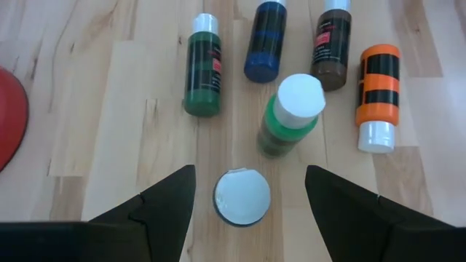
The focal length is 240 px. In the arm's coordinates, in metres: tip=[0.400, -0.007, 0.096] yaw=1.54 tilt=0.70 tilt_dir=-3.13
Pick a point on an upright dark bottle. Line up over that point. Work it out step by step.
Upright dark bottle: pixel (241, 198)
Going straight down, the gripper lands at: (255, 176)
Gap right in the picture ≈ -0.008 m
Gap up in the picture ≈ -0.010 m
Picture right, in the arm's axes = (cos(yaw), sin(yaw)) = (cos(1.54), sin(1.54)) = (0.031, 1.000)
Picture up, in the arm's axes = (-sin(yaw), cos(yaw)) = (-1.000, 0.031)
Move = gap right × picture right + gap up × picture up = -0.008 × (0.031, 1.000) + (-0.010) × (-1.000, 0.031) = (0.010, -0.008) m
New position = tip + move = (0.400, -0.007) + (0.010, -0.008) = (0.410, -0.015) m
Distance to move = √(0.010² + (-0.008)²) = 0.013 m
Lined up to begin with (within 0.02 m)? 0.013 < 0.02, so yes
